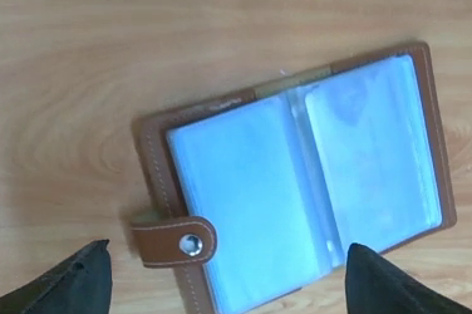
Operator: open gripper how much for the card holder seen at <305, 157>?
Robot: About 10.0 cm across.
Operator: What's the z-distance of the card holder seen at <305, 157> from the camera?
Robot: It's 26.5 cm away.
